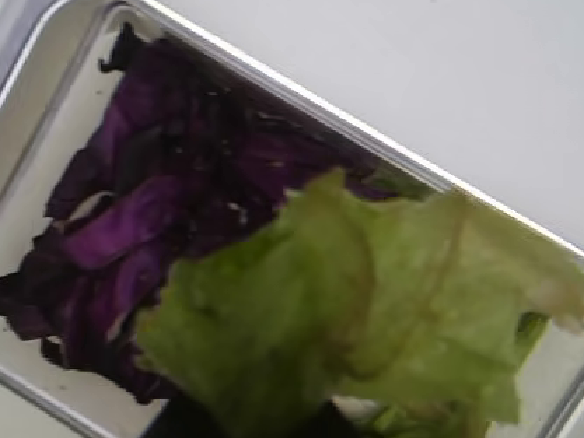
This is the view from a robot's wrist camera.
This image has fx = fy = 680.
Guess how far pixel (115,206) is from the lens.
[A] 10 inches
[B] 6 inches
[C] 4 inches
A
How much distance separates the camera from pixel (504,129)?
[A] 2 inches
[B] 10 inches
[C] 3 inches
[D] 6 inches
B
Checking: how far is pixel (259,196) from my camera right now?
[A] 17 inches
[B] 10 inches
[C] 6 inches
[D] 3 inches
B
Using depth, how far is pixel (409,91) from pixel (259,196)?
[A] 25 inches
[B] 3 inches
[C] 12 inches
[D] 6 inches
B
